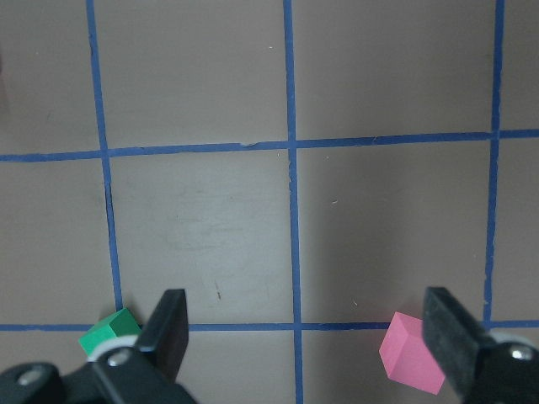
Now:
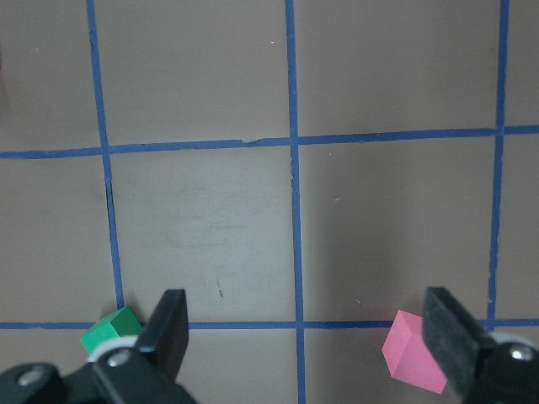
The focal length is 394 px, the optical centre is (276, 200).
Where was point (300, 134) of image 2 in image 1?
[298, 137]
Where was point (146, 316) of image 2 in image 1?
[145, 317]
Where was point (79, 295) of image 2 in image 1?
[78, 297]
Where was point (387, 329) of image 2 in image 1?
[384, 331]
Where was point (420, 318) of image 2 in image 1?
[417, 319]
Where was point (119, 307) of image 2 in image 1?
[117, 309]
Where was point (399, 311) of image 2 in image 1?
[396, 313]
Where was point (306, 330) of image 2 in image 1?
[303, 332]
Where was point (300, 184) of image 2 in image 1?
[298, 187]
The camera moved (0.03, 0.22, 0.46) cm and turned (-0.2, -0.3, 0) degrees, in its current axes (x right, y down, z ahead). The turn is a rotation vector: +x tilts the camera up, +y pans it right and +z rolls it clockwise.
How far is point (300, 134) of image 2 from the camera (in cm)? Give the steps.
In image 1: (298, 137)
Lens distortion: small
Without the rotation = (298, 137) rotated by (0.2, 0.3, 0) degrees = (300, 136)
Disparity in y = 136 - 134 = 2 px, too small to triangulate
Depth ≈ 47.4 cm
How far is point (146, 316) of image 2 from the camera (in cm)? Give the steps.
In image 1: (145, 317)
Lens distortion: small
Without the rotation = (145, 317) rotated by (0.2, 0.3, 0) degrees = (147, 315)
Disparity in x = 147 - 146 = 1 px, too small to triangulate
Depth ≈ 52.7 cm
